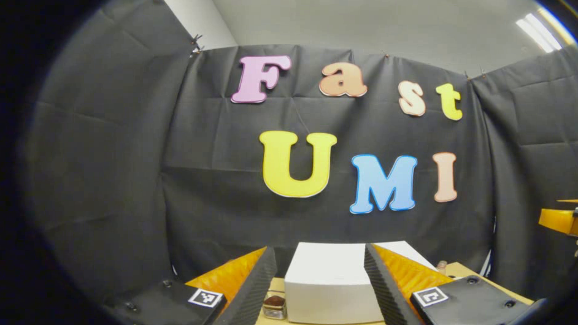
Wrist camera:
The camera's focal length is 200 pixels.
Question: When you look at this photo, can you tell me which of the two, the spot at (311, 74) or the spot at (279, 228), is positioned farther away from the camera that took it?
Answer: spot at (311, 74)

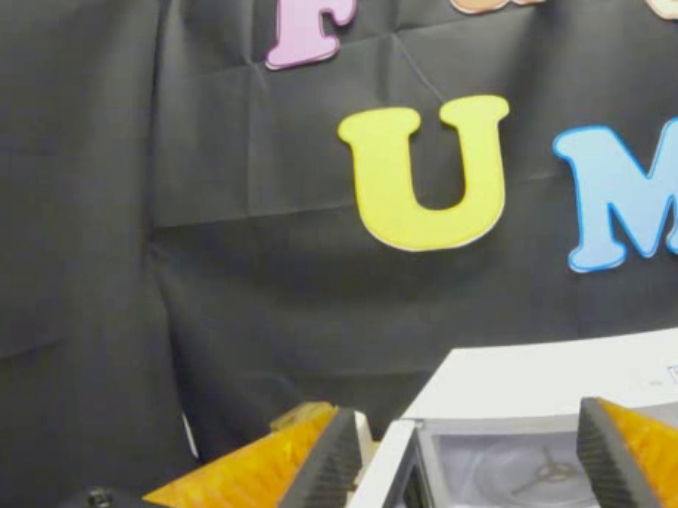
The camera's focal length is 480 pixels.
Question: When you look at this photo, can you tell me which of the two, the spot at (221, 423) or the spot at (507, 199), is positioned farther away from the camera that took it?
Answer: spot at (221, 423)

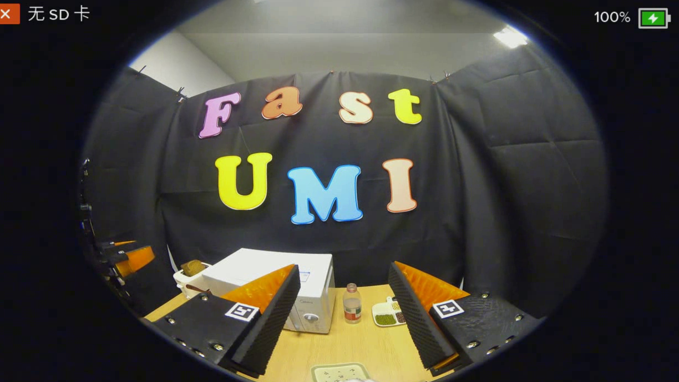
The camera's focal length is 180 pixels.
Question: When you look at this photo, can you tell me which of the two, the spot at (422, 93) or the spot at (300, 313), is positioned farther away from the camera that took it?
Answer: spot at (422, 93)

